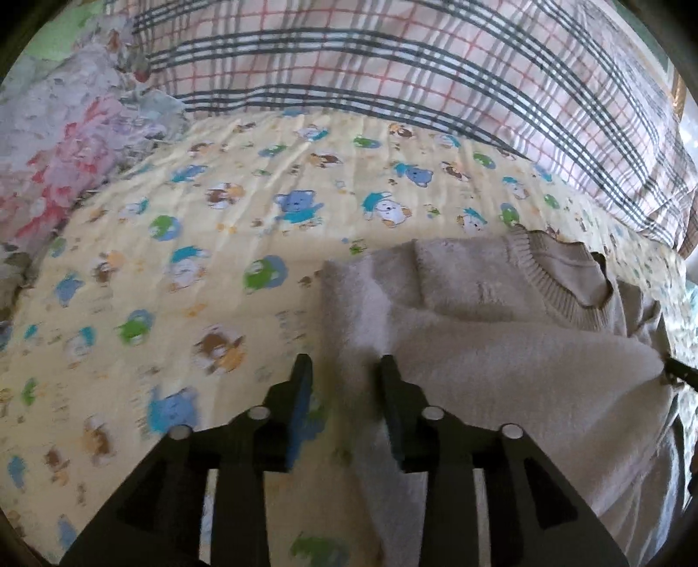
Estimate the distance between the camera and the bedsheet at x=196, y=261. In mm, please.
about 159 mm
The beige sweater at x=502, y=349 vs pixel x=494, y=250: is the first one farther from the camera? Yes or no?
no
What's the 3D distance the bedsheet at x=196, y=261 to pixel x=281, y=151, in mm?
about 132 mm
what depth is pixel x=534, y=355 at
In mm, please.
about 126 mm
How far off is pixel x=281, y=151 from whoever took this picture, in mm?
about 220 mm
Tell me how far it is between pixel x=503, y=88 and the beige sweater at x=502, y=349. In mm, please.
about 306 mm
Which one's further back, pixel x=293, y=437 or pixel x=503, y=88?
pixel x=503, y=88
